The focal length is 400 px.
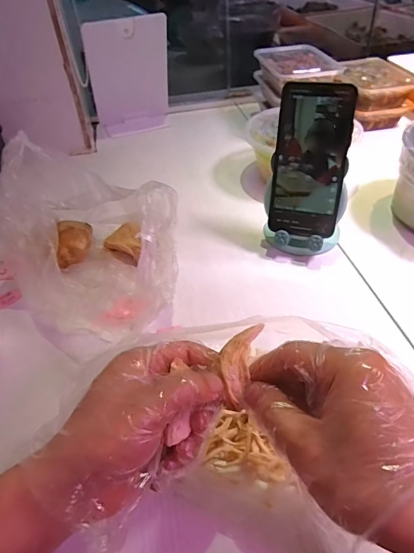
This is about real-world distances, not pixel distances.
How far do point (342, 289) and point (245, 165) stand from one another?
1.035 feet

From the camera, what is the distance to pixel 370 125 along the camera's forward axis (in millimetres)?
755

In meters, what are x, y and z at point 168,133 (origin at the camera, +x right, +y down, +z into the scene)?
(-0.075, -0.281, 0.793)

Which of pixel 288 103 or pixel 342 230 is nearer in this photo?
pixel 288 103

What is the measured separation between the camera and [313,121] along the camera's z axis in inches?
17.26

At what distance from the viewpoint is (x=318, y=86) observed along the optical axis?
42.7 cm

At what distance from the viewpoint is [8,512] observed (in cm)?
21.8

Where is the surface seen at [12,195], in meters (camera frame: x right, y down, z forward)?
(-0.211, -0.088, 0.439)

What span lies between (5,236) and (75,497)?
0.326 metres

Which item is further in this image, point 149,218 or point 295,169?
point 295,169

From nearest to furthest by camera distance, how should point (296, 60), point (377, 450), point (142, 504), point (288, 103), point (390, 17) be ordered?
1. point (377, 450)
2. point (142, 504)
3. point (288, 103)
4. point (296, 60)
5. point (390, 17)

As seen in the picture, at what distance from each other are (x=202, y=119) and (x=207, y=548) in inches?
30.40

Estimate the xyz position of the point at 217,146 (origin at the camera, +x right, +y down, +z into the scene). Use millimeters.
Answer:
(19, -239, 742)

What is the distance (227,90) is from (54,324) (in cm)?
68.3

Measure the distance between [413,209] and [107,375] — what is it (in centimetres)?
43.1

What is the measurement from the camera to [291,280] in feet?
1.545

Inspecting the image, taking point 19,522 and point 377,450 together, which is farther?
point 19,522

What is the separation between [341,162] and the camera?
1.455 feet

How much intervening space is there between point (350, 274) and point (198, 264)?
0.594 feet

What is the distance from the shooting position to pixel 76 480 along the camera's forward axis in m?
0.215

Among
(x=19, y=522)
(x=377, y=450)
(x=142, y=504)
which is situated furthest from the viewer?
(x=142, y=504)

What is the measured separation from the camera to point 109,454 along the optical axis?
22.0 centimetres

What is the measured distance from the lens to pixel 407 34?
44.87 inches
